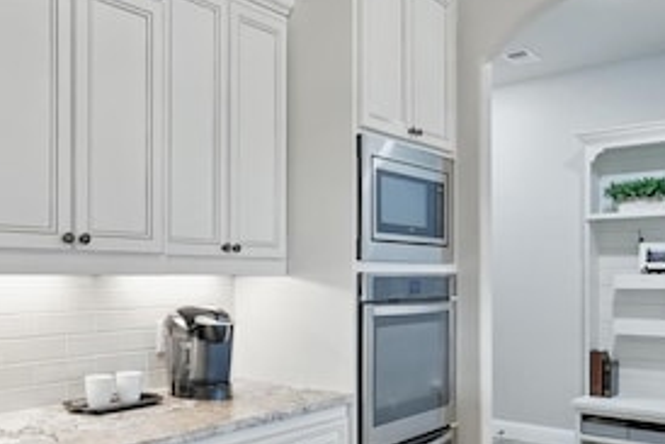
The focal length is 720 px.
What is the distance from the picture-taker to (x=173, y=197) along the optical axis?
2.45 metres

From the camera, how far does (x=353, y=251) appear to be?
273cm

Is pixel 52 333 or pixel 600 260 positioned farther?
pixel 600 260

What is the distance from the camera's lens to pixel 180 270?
8.09 ft

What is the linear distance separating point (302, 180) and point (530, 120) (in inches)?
147

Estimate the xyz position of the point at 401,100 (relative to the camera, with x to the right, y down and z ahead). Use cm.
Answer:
(27, -49, 305)

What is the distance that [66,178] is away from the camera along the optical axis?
6.81 feet

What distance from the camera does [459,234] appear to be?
3.44 meters

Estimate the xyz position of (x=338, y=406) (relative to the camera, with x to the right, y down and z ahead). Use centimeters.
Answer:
(2, 68, 262)

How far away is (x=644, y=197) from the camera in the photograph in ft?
17.6

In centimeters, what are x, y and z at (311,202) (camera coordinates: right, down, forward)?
(-9, -7, 287)

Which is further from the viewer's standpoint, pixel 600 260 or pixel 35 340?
pixel 600 260

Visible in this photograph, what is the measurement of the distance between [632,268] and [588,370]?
82 centimetres

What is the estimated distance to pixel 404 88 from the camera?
3.07 m

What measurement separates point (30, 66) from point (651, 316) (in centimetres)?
476

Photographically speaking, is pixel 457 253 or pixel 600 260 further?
pixel 600 260

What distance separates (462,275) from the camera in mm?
3424

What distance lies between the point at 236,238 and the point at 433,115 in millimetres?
1116

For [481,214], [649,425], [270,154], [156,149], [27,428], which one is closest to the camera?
[27,428]

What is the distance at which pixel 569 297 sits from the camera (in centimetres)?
580

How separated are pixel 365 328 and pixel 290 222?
53 centimetres

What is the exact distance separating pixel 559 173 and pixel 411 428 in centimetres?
354

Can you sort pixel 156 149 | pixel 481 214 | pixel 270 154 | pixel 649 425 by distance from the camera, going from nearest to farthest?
pixel 156 149
pixel 270 154
pixel 481 214
pixel 649 425
